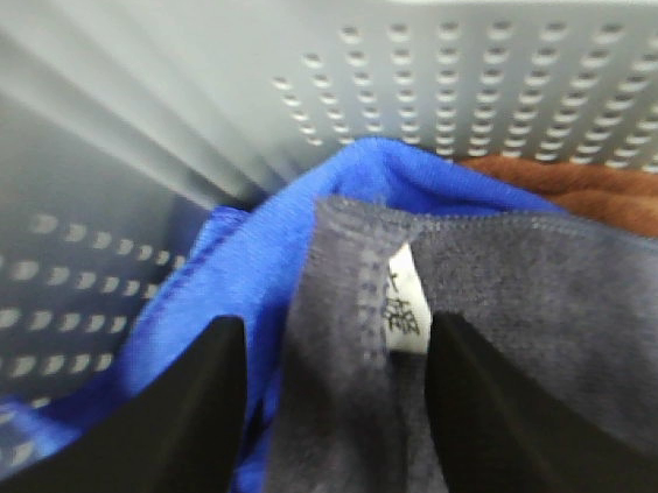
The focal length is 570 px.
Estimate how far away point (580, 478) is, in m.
0.07
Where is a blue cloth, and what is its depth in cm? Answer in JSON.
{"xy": [240, 270], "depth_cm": 16.3}
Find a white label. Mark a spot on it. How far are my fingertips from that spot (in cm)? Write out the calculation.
Where the fingertips would meet: pixel (333, 356), depth ≈ 12.1 cm
White label: pixel (407, 317), depth ≈ 14.2 cm
Ahead = object depth - fingertip depth = 14.2 - 12.1 = 2.1 cm
Right of the fingertips ≈ 1.8 cm
Down from the fingertips ≈ -0.4 cm
Distance = sqrt(ahead^2 + right^2 + down^2) = sqrt(2.1^2 + 1.8^2 + (-0.4)^2) = 2.8 cm
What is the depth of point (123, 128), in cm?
14.2
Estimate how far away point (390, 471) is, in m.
0.12
